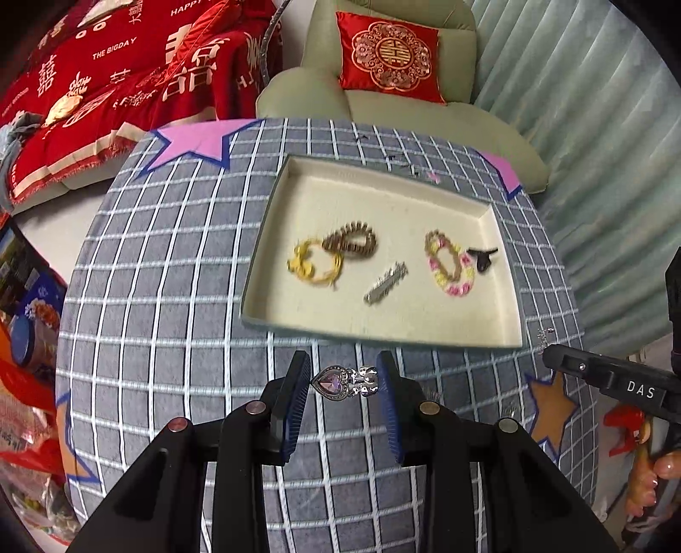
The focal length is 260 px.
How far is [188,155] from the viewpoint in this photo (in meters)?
0.30

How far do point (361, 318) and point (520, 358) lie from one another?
211mm

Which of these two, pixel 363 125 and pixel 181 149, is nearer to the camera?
pixel 181 149

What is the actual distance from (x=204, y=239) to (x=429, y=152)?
38.5 centimetres

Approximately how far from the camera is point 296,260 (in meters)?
0.25

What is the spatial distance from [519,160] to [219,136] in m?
0.87

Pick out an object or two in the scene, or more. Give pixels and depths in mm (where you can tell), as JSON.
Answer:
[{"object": "silver clip", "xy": [385, 283], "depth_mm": 258}, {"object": "checked desk", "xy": [170, 298], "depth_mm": 218}, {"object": "tray", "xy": [273, 238], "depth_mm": 259}, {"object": "brown bracelet", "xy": [351, 243]}, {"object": "pink-and-yellow bracelet", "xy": [449, 266]}, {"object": "heart brooch", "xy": [345, 382]}]

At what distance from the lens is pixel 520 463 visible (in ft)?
0.15

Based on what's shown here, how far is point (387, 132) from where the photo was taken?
40.3 centimetres

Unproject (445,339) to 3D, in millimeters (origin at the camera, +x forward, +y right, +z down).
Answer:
(253, 105, 50)

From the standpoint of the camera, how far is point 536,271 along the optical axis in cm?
34.0

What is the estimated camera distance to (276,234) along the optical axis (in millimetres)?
263

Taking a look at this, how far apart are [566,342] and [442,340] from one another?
0.837 feet

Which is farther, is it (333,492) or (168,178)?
(168,178)

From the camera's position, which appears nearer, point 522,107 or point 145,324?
point 145,324

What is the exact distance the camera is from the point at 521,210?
39.9 centimetres

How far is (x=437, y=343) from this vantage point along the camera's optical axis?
0.709 ft

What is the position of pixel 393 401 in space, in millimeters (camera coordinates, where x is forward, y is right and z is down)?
(80, 16, 36)
